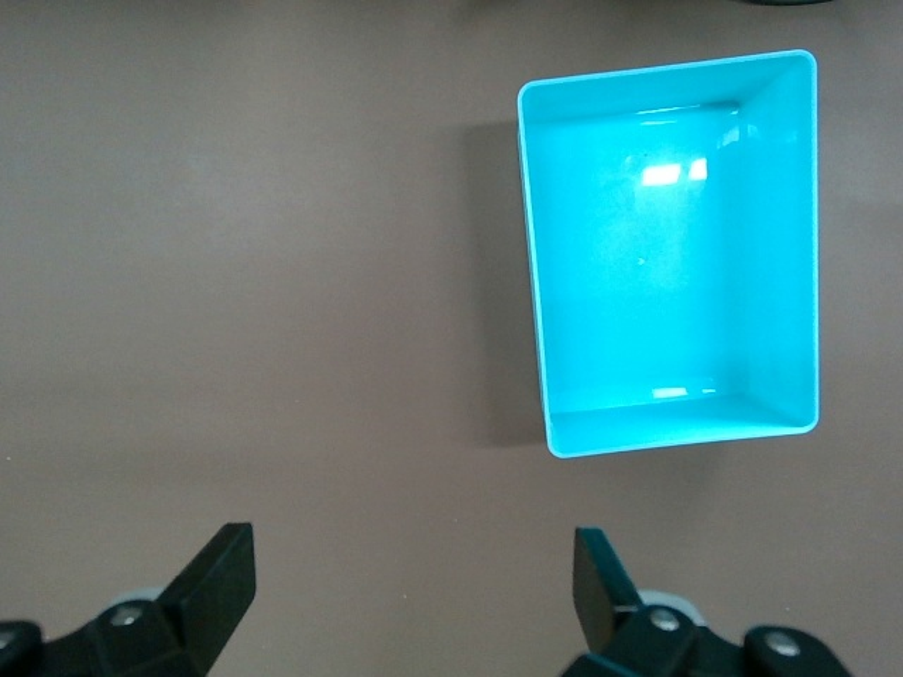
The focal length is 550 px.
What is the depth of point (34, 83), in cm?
54.3
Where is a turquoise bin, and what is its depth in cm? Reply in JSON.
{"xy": [672, 175], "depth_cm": 54.7}
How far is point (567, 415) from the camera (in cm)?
58.0
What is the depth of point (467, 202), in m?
0.56
